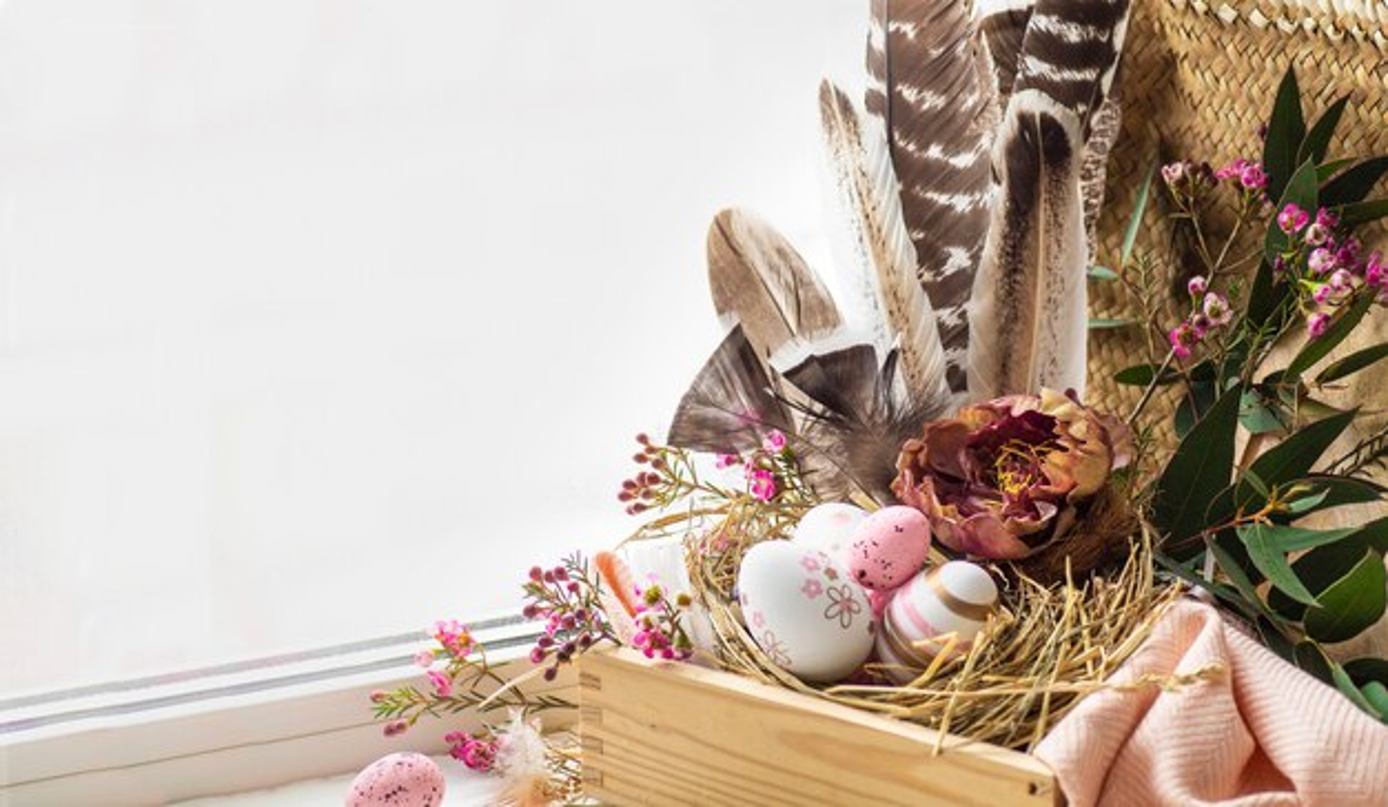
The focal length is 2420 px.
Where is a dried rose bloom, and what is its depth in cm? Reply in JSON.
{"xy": [1009, 471], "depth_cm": 90.7}
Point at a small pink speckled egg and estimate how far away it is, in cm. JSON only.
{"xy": [890, 548], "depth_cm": 89.0}
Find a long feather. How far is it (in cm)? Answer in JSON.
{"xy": [883, 253], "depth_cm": 97.1}
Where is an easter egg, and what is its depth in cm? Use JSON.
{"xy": [805, 610], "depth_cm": 86.0}
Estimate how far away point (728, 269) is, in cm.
96.6
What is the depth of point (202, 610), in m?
1.001
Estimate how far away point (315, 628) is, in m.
1.028
